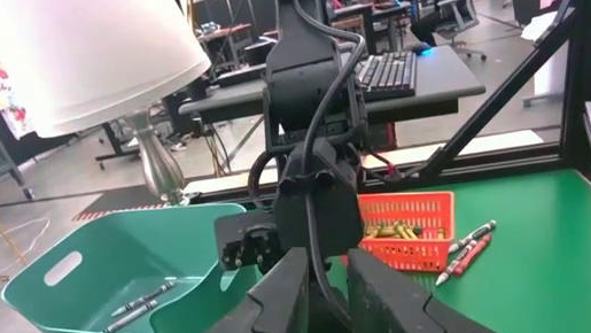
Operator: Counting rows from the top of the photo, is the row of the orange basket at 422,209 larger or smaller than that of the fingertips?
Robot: Smaller.
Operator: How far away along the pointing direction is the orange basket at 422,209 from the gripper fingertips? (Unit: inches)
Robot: 15.2 inches.
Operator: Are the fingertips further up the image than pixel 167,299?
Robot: Yes.
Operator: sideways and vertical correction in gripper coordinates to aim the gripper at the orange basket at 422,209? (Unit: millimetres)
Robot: 167 millimetres to the right, then 134 millimetres down.
